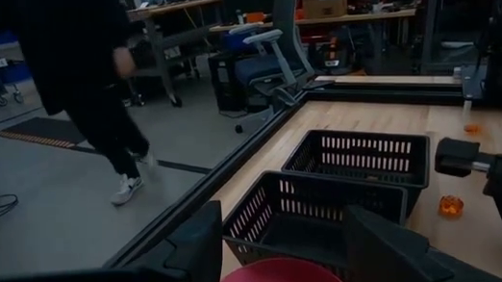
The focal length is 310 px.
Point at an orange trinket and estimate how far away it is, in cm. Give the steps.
Pixel: (451, 204)
Edge pixels: (439, 206), (463, 206)
Apparent size = 463 - 439 = 24 px
Actual size ≈ 2.5 cm
Depth = focal length * actual size / apparent size = 310 * 2.5 / 24 = 32.3 cm
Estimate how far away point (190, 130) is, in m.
2.798
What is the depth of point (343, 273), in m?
0.239
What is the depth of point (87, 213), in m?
1.847
